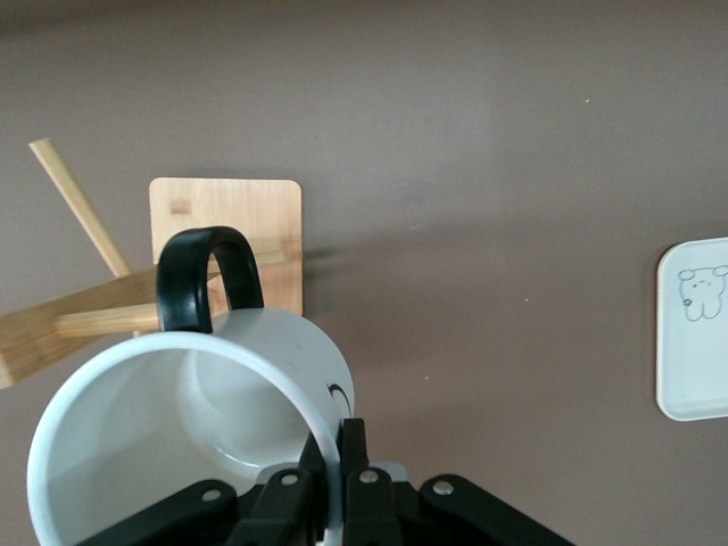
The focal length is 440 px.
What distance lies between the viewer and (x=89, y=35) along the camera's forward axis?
1.457ft

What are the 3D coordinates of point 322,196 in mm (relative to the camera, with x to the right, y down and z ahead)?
(-49, -89, 480)

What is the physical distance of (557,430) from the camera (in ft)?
1.765

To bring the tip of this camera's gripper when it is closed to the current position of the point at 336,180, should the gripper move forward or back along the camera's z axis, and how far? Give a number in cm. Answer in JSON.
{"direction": "forward", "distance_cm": 31.3}

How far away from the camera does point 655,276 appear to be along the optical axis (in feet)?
1.657

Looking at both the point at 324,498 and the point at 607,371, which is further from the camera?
the point at 607,371

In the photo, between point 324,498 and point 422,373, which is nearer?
point 324,498

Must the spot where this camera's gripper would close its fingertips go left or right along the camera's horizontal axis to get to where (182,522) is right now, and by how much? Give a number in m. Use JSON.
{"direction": "left", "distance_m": 0.031}

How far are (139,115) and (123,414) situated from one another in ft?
1.307

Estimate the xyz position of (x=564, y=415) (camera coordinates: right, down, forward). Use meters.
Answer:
(0.241, 0.168, 0.534)

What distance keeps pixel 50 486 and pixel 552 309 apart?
1.599 ft

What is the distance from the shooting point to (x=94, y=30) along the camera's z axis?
44.3 cm

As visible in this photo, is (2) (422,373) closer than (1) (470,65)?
No

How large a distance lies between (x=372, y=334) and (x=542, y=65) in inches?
13.51

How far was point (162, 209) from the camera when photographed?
1.543ft

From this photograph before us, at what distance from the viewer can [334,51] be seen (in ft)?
1.484

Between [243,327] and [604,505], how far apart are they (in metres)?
0.601

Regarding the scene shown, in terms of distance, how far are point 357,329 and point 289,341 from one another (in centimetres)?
35.3

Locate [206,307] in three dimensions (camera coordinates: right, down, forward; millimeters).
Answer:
(-51, 9, 140)

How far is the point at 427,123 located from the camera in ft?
1.535

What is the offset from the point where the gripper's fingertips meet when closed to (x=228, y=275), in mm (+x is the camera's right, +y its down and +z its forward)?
(-47, -63, 17)

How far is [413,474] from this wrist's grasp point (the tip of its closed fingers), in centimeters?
42.7

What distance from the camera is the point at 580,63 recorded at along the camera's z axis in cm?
46.0

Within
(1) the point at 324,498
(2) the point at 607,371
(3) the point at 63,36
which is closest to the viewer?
(1) the point at 324,498

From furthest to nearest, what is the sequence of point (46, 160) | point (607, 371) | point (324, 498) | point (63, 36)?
point (607, 371) > point (63, 36) > point (46, 160) > point (324, 498)

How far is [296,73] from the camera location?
0.456 metres

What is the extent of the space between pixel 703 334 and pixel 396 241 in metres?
0.381
